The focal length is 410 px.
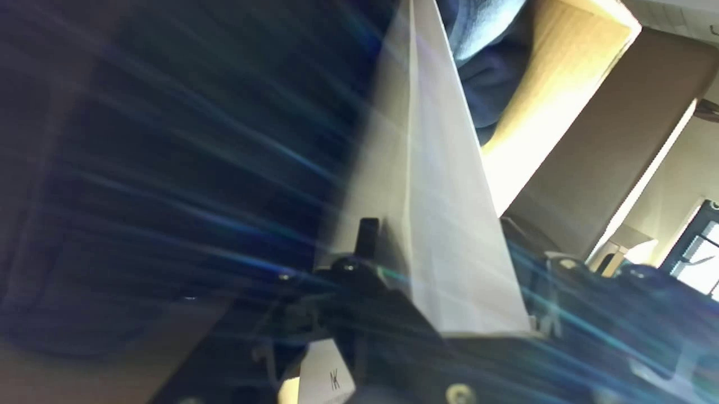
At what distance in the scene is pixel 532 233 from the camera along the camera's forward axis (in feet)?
3.356

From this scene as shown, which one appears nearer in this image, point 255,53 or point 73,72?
point 73,72

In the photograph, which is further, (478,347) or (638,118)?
(638,118)

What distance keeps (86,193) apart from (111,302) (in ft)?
0.263

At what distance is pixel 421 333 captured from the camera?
0.087m

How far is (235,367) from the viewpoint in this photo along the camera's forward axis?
84 millimetres

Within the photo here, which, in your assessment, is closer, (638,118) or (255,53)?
(255,53)

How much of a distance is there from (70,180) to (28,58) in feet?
0.170

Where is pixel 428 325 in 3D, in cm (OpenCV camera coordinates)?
(1.5, 2.7, 9.0)

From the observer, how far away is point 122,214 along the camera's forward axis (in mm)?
194

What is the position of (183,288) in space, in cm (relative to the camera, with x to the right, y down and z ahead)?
(-10.9, 5.2, 25.1)

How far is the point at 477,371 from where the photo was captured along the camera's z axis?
77 mm

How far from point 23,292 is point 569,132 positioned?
1007 mm

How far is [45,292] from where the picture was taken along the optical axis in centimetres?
20.4

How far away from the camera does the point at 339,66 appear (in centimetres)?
20.7

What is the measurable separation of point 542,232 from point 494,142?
2.580 ft

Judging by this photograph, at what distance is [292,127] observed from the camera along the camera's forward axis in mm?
214

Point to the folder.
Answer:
(450, 213)
